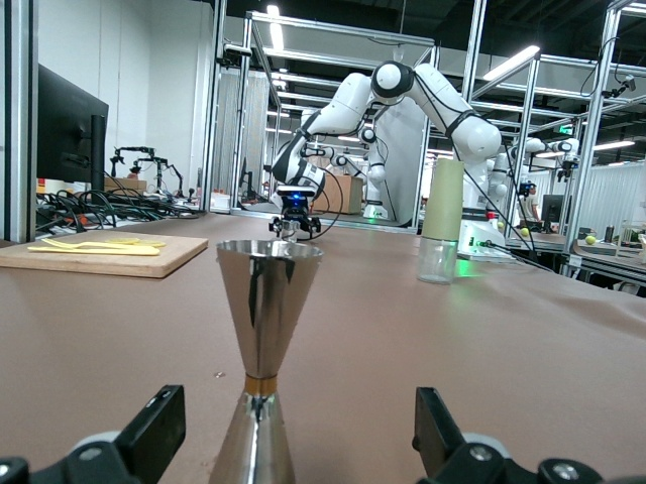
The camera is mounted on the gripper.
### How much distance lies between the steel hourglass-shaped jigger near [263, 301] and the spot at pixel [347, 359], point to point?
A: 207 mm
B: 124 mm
A: 207 mm

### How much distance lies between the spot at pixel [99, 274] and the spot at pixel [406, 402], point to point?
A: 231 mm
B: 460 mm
B: 460 mm

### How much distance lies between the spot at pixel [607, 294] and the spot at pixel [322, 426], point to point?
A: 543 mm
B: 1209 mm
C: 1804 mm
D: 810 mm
D: 810 mm

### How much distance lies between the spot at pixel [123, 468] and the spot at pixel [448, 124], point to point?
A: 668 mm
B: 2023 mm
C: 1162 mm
C: 1162 mm

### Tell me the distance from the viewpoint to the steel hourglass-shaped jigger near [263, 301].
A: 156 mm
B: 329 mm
A: 156 mm

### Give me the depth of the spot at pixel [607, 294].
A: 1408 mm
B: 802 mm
B: 802 mm

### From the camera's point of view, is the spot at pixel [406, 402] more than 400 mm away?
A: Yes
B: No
B: No

